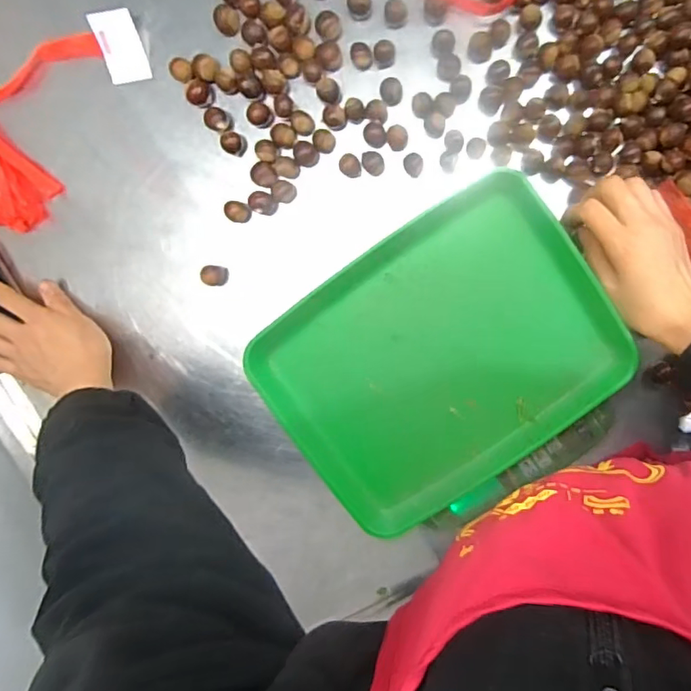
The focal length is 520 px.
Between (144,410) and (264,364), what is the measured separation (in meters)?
0.129

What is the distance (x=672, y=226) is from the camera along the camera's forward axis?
376 mm

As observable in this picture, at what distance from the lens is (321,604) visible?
23.15 inches

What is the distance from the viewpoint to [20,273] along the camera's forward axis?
617 millimetres

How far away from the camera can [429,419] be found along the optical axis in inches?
18.22

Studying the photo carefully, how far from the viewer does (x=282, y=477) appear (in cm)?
59.1

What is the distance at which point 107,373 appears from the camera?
1.856 feet

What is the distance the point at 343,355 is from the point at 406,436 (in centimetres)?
9.4

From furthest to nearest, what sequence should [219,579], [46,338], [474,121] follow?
[46,338] > [474,121] > [219,579]

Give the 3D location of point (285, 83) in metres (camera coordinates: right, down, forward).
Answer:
(-0.051, -0.260, 0.540)

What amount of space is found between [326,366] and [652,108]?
40.5 cm

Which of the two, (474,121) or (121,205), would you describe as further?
(121,205)

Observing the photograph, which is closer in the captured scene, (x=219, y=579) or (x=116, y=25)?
(x=219, y=579)

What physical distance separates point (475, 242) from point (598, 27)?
264mm

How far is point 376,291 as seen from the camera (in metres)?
0.457

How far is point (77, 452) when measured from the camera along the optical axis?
0.454 metres

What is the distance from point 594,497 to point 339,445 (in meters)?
0.243

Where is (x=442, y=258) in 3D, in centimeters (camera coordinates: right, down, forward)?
(8.9, -7.5, 43.8)

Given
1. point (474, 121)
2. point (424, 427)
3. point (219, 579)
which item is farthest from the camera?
point (474, 121)

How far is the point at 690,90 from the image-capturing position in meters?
0.451

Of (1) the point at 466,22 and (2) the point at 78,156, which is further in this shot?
(2) the point at 78,156

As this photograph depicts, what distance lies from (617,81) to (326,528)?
1.834 ft

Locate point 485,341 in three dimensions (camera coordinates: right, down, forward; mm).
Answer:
(129, -4, 443)
